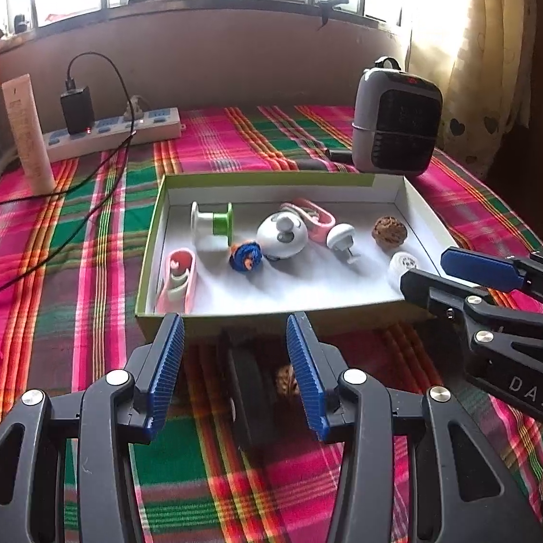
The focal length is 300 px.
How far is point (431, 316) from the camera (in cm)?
18.1
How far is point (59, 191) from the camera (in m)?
0.31
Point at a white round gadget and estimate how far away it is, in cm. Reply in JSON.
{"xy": [403, 262], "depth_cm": 20.2}
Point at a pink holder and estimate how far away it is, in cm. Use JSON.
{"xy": [318, 228], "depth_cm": 23.5}
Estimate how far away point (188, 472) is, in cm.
12.0
